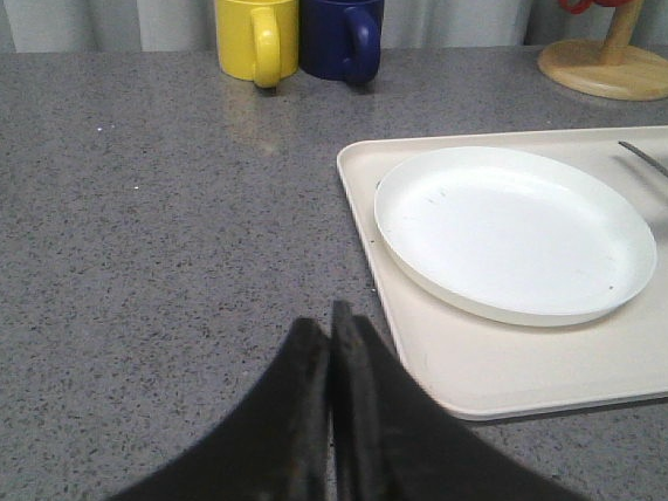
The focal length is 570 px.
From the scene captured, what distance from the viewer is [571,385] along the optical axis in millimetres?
313

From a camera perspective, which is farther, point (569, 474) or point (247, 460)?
point (569, 474)

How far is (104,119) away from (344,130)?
218mm

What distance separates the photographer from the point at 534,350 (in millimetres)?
330

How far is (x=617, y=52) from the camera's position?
0.624 metres

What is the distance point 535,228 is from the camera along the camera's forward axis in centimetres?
41.3

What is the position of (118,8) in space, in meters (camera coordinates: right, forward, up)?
(-0.241, 0.634, 0.271)

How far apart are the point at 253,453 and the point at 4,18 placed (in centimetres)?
70.8

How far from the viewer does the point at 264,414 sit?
82 millimetres

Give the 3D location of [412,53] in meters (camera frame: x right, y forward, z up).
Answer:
(0.093, 0.673, 0.234)

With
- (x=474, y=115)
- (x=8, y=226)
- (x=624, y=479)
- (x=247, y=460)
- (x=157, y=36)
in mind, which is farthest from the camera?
(x=157, y=36)

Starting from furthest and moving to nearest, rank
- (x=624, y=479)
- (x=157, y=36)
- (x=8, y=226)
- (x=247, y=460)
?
(x=157, y=36) > (x=8, y=226) > (x=624, y=479) > (x=247, y=460)

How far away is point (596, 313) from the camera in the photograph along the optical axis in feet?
1.113

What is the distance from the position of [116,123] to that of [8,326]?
0.796 ft

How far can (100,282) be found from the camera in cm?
35.7

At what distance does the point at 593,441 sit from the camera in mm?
289

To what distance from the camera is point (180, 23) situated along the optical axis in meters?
0.637

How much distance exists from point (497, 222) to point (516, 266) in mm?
48

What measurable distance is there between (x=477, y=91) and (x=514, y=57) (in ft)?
0.376

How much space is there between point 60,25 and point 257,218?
0.398 m

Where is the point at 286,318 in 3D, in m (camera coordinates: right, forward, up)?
(-0.028, 0.340, -0.040)

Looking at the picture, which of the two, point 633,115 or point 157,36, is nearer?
point 633,115
